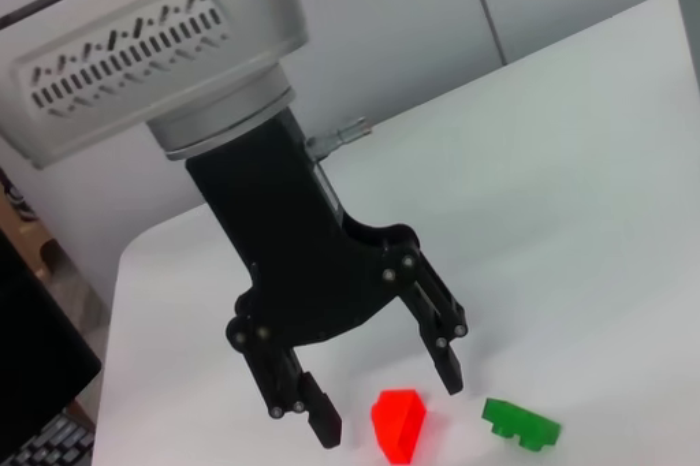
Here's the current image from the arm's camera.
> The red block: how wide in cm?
2.4
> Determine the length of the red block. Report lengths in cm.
3.4
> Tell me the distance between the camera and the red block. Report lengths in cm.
38.3
